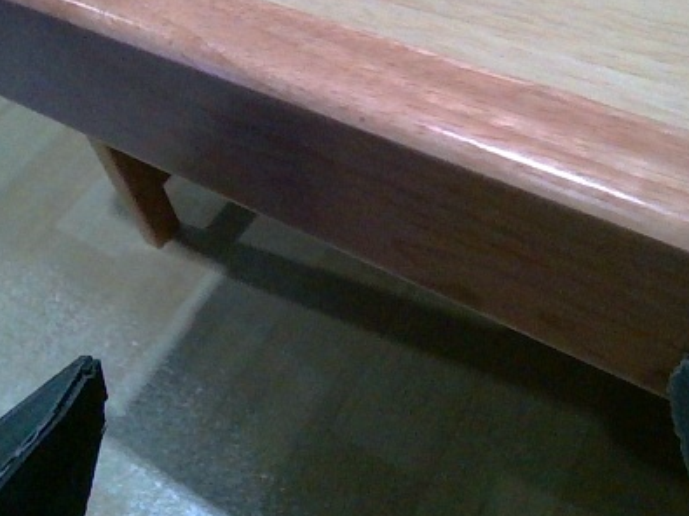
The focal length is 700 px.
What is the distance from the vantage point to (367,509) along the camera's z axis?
0.777 meters

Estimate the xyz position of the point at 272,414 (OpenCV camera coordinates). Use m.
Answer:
(-0.086, 0.186, 0.838)

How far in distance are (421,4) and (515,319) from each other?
0.237 feet

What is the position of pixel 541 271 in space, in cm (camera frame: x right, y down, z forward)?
(3.2, 0.2, 11.3)

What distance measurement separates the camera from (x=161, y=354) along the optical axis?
0.887 m

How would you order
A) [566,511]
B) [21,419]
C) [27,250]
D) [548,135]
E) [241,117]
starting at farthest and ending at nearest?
[27,250], [566,511], [241,117], [548,135], [21,419]

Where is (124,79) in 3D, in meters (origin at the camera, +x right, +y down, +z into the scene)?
(-0.045, -0.036, 0.139)

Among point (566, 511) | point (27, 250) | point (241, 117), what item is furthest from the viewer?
point (27, 250)

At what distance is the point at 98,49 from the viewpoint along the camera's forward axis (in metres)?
0.135

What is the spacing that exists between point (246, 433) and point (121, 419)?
159 mm

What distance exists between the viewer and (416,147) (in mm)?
107

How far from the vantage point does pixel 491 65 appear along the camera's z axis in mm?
139

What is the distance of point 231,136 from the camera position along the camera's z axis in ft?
0.436

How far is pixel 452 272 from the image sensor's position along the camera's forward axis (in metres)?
0.127

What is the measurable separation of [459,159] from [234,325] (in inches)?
32.18

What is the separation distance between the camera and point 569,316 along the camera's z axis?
11.9 cm

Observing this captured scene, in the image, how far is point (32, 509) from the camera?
8.0 cm

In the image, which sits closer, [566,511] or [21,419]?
[21,419]

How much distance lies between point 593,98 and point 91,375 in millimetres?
101

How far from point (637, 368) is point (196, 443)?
77.0cm

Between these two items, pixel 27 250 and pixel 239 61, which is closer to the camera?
pixel 239 61

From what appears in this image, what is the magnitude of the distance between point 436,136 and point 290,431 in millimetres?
759

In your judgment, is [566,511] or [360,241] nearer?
[360,241]
